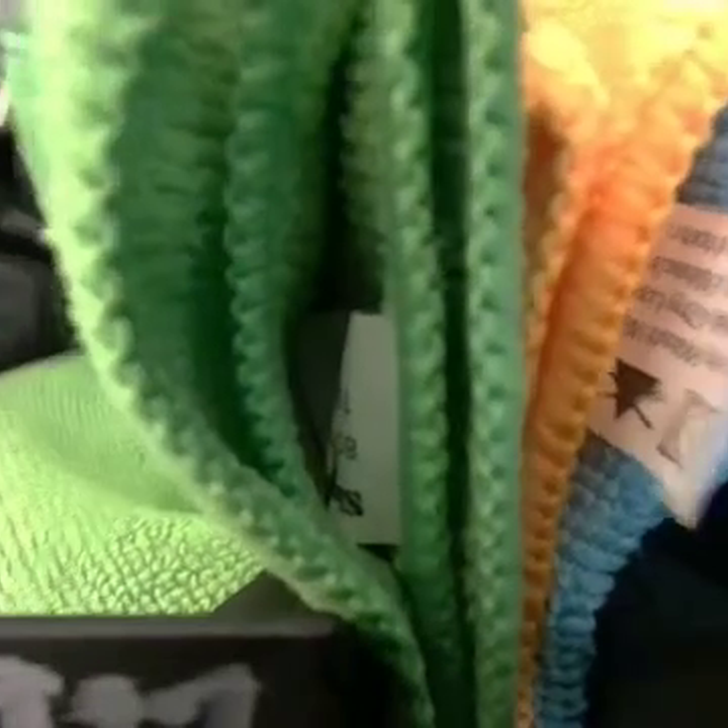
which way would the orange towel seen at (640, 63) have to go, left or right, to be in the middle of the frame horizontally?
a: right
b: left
b
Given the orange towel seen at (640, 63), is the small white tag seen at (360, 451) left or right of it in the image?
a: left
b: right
a
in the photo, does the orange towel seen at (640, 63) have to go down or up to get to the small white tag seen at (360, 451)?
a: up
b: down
b
